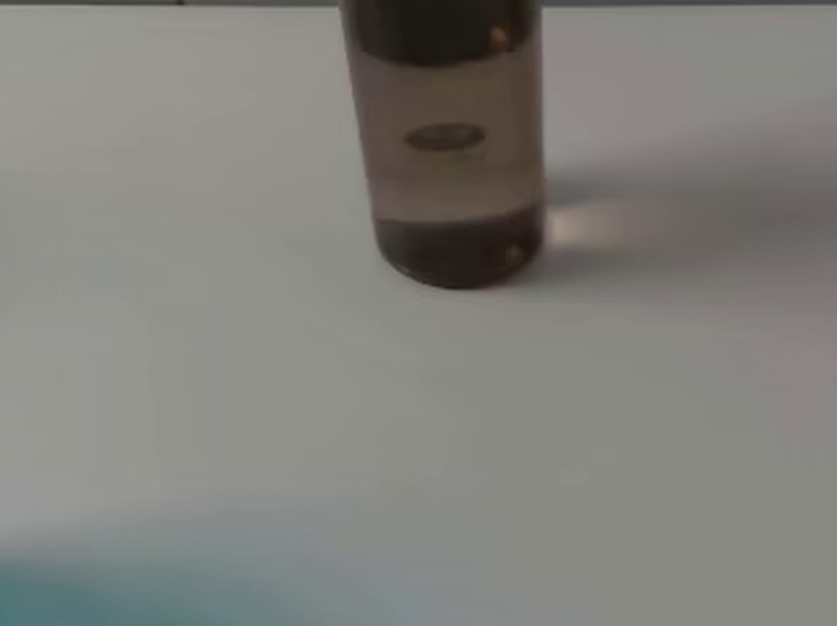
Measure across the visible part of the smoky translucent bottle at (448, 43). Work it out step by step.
True span ≈ 6.2 cm
Opposite edges: (347, 46), (540, 42)
Span in the image = √((540 − 347)² + (46 − 42)²) = 193 px
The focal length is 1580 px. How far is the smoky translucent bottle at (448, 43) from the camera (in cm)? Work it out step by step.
Distance = focal length × true span ÷ span in the image = 1580 × 6.2 ÷ 193 = 50.8 cm
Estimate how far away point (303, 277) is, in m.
0.56
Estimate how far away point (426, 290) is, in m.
0.55
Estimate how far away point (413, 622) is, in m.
0.46
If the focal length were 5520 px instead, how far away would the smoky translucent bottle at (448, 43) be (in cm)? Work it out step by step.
Distance = focal length × true span ÷ span in the image = 5520 × 6.2 ÷ 193 = 177.3 cm
